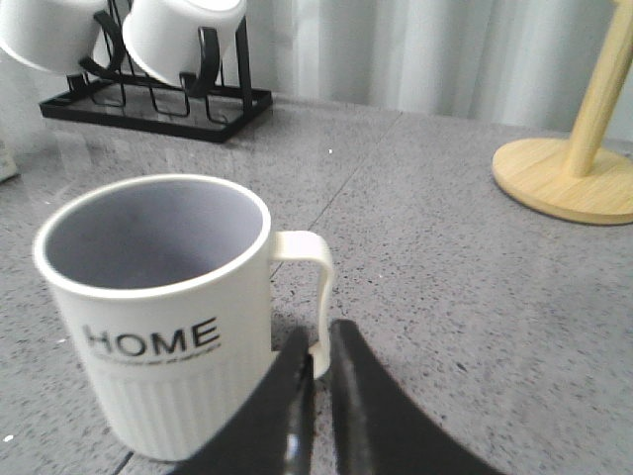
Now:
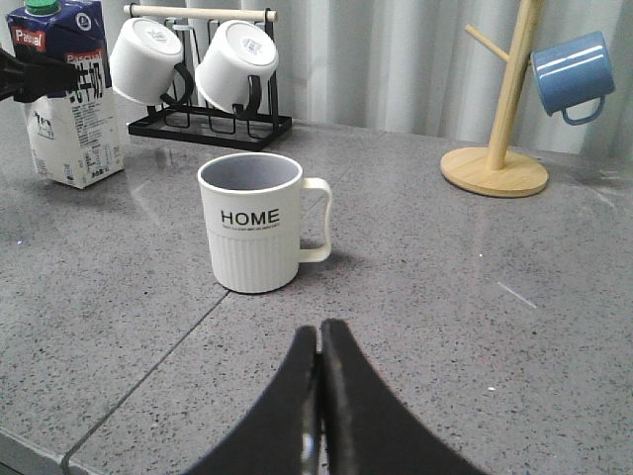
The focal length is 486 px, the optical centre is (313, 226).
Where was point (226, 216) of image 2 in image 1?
[98, 338]
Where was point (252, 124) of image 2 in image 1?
[217, 100]
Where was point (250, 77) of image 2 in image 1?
[202, 31]
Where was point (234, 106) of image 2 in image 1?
[182, 76]
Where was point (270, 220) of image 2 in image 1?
[197, 342]
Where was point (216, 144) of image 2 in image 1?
[164, 133]
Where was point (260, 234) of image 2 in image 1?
[177, 369]
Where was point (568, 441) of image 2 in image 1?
out of view
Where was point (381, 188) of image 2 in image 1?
[404, 206]
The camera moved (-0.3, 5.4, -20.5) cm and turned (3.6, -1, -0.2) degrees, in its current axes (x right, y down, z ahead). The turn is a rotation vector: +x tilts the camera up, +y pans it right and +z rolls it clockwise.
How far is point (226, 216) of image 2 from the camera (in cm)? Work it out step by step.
Same point in image 1: (98, 338)
Lens distortion: small
Corrected for the turn = (98, 338) rotated by (-3.6, 1, 0.2) degrees = (104, 369)
Shift in y = 369 - 216 = 153 px
Pixels from centre = 369 - 226 = 143 px
Depth = (focal length × move down - pixels from centre × move ahead) / shift = (486 × 5.4 - 143 × (-20.5)) / 153 = (2624.4 - (-2931.5)) / 153 = 5555.9 / 153 = 36.3 cm
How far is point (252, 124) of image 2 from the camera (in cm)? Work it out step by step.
Same point in image 1: (217, 100)
Lens distortion: small
Corrected for the turn = (217, 100) rotated by (-3.6, 1, 0.2) degrees = (227, 132)
Shift in x = 227 - 252 = -25 px
Pixels from centre = 227 - 313 = -86 px
Depth = (focal length × move right - pixels from centre × move ahead) / shift = (486 × (-0.3) - (-86) × (-20.5)) / (-25) = (-145.8 - 1763) / (-25) = -1908.8 / (-25) = 76.4 cm
